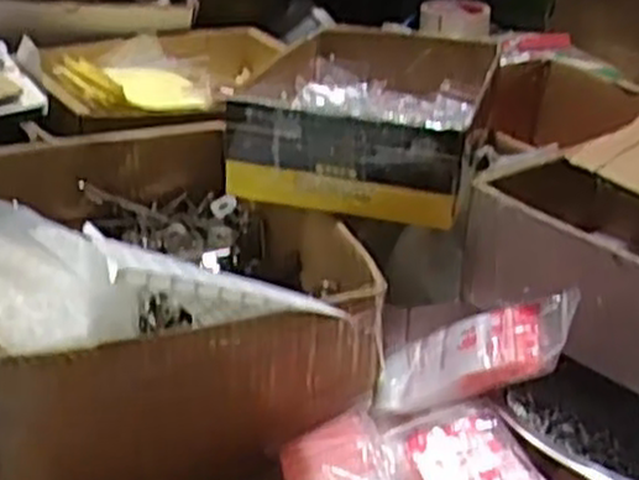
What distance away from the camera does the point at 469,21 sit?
50.33 inches

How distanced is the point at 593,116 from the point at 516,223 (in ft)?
1.877

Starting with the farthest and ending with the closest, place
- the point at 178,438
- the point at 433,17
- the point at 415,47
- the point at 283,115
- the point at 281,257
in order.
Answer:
the point at 433,17
the point at 415,47
the point at 281,257
the point at 283,115
the point at 178,438

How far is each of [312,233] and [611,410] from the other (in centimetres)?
25.3

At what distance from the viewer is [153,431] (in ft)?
1.749

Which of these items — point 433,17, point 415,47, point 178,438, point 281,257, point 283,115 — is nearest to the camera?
point 178,438

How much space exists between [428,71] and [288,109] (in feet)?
0.921

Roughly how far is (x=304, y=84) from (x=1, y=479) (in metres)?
0.468

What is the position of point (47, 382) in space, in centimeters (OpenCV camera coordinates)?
(-14.9, 7.8, 49.6)

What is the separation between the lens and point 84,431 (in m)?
0.518

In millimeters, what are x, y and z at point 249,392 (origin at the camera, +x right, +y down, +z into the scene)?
(-43, 92, 551)

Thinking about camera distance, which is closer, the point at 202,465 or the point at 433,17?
the point at 202,465

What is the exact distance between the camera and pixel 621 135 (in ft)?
2.375

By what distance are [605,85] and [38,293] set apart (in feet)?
2.613

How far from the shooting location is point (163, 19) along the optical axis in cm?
111.7

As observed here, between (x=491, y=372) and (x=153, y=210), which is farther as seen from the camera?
(x=153, y=210)

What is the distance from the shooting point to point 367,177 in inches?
26.15

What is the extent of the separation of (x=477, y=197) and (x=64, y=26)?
1.960 ft

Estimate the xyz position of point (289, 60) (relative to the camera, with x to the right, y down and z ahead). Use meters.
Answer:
(-0.027, -0.163, 0.827)

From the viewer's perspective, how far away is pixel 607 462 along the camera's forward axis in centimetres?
61.3

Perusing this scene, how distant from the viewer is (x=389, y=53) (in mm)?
913

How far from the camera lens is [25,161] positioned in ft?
2.500

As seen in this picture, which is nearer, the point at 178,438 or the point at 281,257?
the point at 178,438
